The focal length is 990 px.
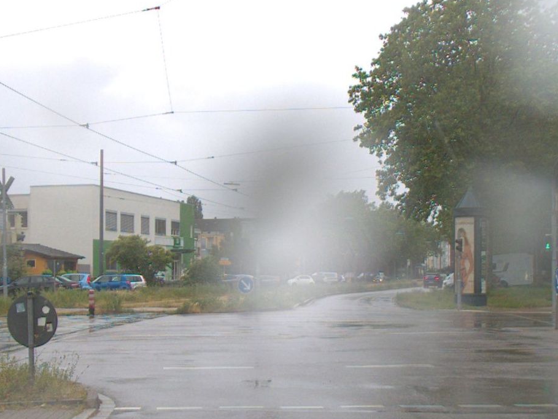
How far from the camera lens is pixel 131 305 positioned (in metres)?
41.8

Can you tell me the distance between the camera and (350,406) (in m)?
11.0

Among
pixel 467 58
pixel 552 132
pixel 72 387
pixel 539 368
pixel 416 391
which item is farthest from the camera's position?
pixel 467 58

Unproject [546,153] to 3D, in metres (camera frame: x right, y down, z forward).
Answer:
(14.23, -2.84, 53.69)

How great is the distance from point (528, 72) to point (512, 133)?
3381 millimetres

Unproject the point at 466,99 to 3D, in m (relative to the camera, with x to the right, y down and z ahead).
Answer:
(9.21, -5.15, 49.42)

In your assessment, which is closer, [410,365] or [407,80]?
[410,365]

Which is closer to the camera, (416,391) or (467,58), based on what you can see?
(416,391)

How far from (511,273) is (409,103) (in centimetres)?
3059

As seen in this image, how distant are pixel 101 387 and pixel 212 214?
23506 millimetres

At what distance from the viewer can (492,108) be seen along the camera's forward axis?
54181mm

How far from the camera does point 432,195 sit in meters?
60.9

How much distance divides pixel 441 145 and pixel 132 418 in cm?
4465

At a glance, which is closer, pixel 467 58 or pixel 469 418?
pixel 469 418

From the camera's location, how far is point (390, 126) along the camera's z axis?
50767 mm

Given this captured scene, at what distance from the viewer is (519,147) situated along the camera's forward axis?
50653 mm

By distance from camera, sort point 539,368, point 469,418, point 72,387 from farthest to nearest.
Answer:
point 539,368 → point 72,387 → point 469,418

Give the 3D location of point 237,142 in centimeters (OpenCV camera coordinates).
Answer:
(-150, -229, 3611)

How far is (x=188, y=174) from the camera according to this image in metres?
36.1

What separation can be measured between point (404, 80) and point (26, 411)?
41.9m

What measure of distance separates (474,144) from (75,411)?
41.5m

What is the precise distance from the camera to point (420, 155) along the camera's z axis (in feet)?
164

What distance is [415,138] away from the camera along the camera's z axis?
51.2 metres
